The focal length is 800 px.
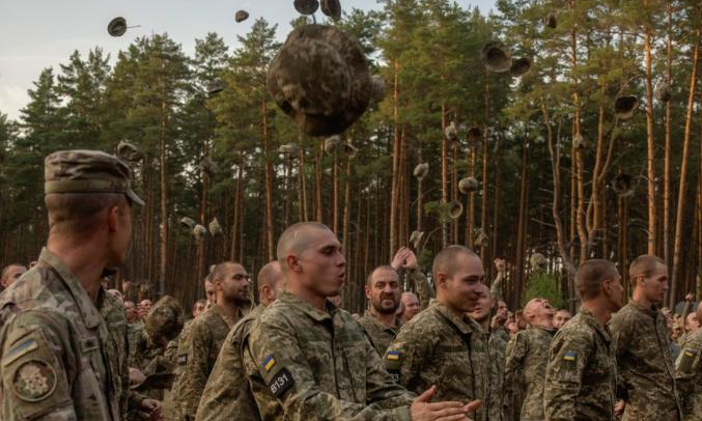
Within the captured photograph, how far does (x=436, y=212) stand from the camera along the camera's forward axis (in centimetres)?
3394

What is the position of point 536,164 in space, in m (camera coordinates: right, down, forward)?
(9.30, -2.26, 40.48)

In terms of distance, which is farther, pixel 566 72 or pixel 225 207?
pixel 225 207

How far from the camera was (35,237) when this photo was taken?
180 feet

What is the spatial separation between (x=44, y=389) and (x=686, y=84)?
32071 mm

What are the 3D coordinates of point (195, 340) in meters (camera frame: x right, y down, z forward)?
(-1.24, 1.04, 6.28)

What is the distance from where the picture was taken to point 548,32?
30.4 metres

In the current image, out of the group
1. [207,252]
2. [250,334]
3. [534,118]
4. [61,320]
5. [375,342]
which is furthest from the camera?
[207,252]

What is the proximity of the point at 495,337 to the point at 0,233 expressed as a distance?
48342 mm

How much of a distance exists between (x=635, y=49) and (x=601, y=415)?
81.4 feet

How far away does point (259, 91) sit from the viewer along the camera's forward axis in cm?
3671

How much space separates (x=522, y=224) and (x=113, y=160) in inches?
1387

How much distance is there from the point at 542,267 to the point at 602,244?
5010 mm

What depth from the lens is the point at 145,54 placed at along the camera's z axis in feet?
141

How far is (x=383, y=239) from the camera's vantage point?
42.1 meters

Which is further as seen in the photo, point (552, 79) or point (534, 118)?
point (534, 118)

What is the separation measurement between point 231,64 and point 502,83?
12591mm

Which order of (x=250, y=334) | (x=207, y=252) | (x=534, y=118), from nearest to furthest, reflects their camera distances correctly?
(x=250, y=334), (x=534, y=118), (x=207, y=252)

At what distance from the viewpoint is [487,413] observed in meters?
5.27

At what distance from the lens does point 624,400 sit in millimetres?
6358

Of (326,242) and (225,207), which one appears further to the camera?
(225,207)

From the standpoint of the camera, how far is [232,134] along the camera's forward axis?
120ft

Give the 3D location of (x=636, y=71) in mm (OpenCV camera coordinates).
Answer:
(9626, -4664, 27614)
